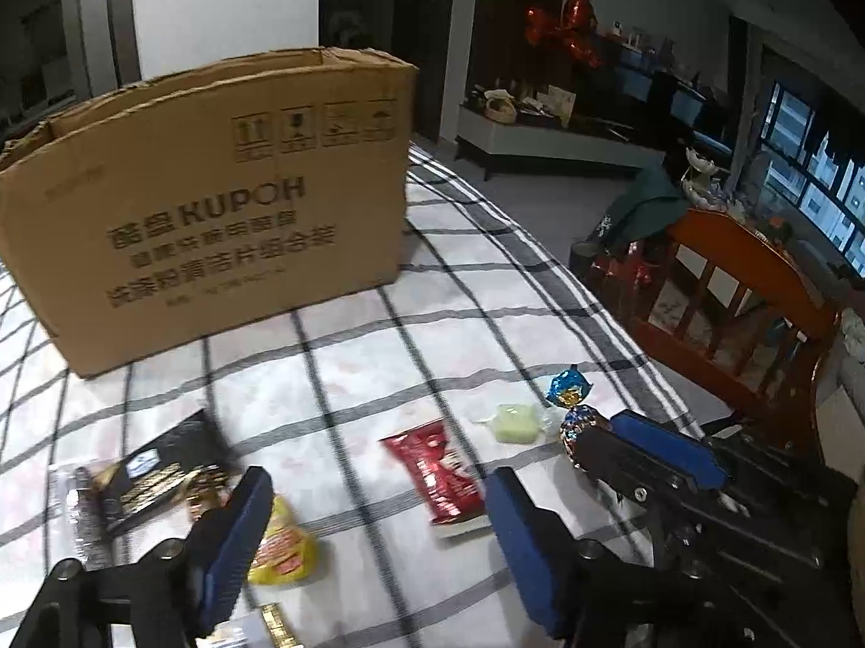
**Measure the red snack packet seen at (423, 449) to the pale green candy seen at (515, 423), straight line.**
2.1 inches.

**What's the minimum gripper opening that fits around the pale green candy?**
0.8 inches.

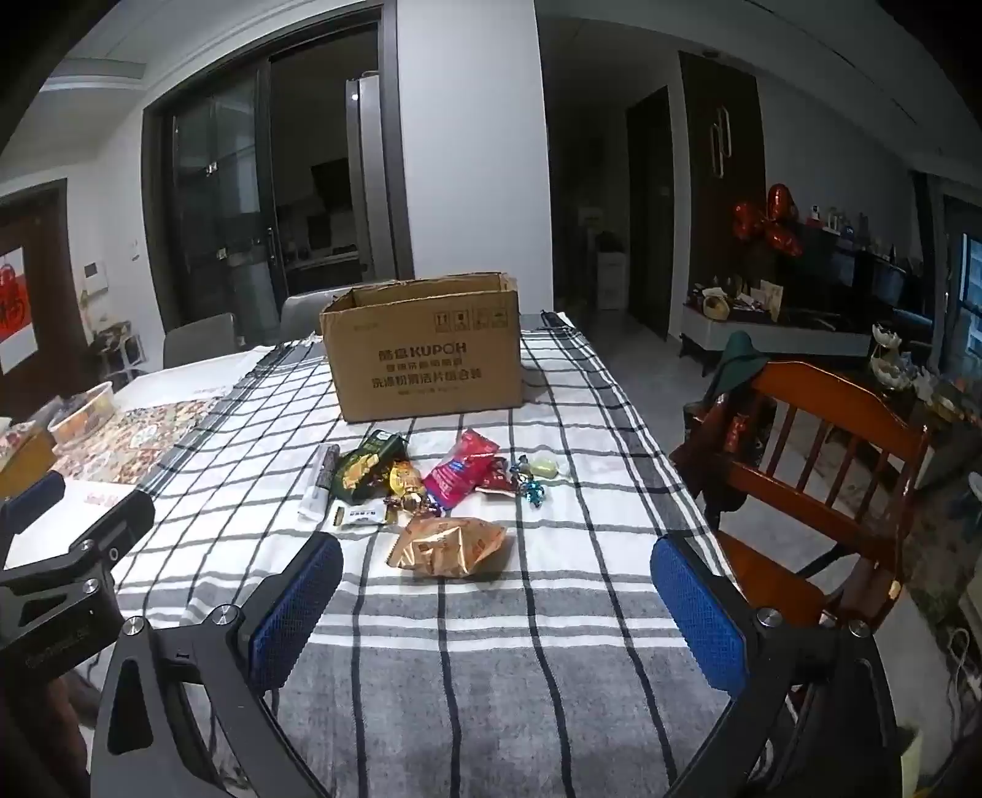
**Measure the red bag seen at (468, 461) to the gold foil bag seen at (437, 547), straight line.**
3.9 inches.

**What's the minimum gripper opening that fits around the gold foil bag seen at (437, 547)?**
1.7 inches.

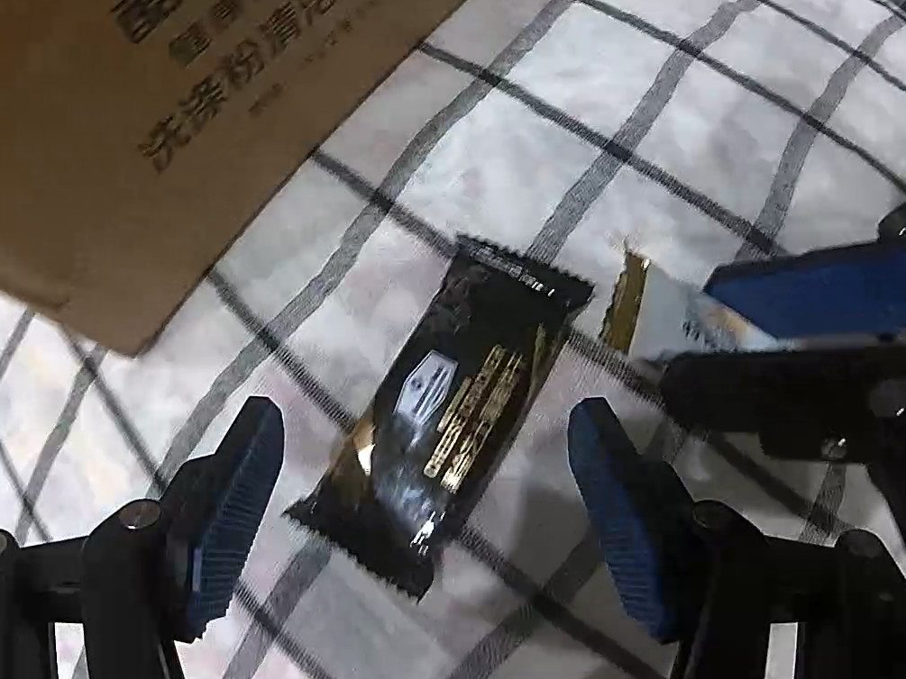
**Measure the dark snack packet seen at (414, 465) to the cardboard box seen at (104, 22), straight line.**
5.0 inches.

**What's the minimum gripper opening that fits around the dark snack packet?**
1.4 inches.

